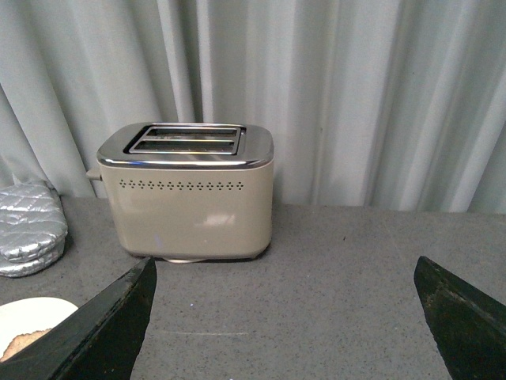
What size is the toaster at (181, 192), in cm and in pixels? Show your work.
Physical size: about 23.7 cm
Edge pixels: (107, 192), (272, 192)
Size in the image = 272 - 107 = 165 px
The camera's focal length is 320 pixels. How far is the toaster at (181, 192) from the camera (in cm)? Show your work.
Depth = focal length * physical size / size in the image = 320 * 23.7 / 165 = 46.0 cm
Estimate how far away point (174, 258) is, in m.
0.503
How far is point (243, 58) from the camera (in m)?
0.575
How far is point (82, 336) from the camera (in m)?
0.065
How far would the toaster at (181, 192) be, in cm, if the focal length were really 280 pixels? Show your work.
Depth = focal length * physical size / size in the image = 280 * 23.7 / 165 = 40.2 cm
